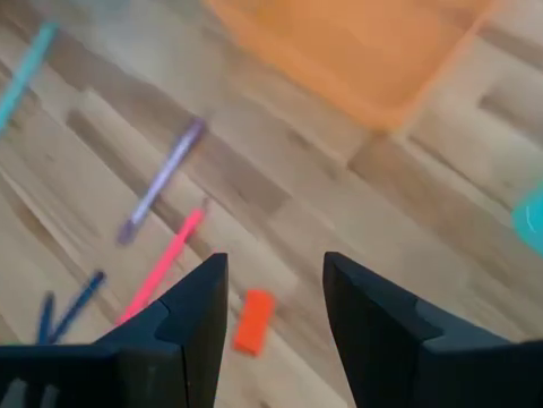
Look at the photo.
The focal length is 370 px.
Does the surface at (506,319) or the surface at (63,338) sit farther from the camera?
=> surface at (63,338)
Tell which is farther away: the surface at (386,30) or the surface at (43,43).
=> surface at (43,43)
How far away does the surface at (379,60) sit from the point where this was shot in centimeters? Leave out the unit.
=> 29.6
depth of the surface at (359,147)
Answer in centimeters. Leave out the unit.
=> 29.0
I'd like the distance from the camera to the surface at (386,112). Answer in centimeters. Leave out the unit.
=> 28.9
